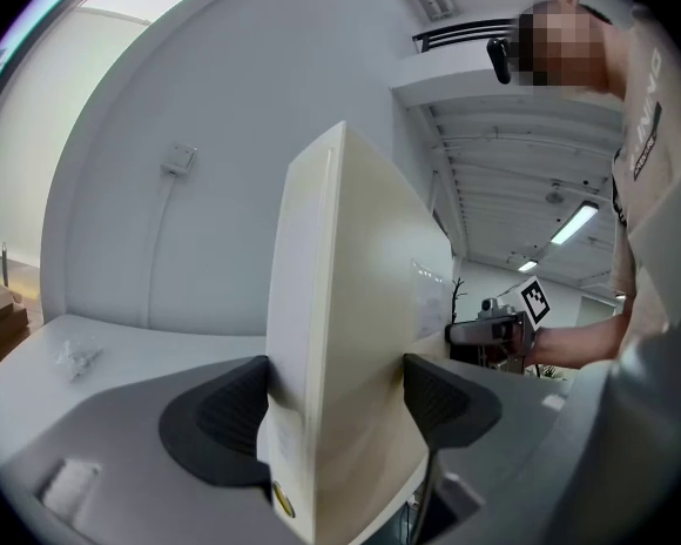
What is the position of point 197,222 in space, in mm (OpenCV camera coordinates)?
(-439, -154, 453)

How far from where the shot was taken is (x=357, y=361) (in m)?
0.068

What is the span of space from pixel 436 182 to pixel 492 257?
12.827 feet

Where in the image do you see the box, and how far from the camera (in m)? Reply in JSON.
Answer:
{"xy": [348, 361], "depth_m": 0.064}

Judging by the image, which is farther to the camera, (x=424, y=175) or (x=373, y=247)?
(x=424, y=175)

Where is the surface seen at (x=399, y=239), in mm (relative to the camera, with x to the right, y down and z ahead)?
(34, -19, 97)

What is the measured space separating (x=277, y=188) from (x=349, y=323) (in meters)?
0.687

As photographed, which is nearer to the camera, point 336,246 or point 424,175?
point 336,246

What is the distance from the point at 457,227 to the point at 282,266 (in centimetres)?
376.1

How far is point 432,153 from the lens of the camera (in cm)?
149.7

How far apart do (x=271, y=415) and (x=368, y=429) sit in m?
0.049

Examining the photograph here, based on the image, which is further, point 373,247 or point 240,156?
point 240,156

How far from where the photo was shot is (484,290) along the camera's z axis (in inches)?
155.81

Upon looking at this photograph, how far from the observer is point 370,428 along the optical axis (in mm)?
72

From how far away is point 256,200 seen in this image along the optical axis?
0.570 metres

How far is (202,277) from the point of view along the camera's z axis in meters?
0.495

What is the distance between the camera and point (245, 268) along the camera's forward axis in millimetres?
600

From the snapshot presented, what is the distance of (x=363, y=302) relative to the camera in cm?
7.3
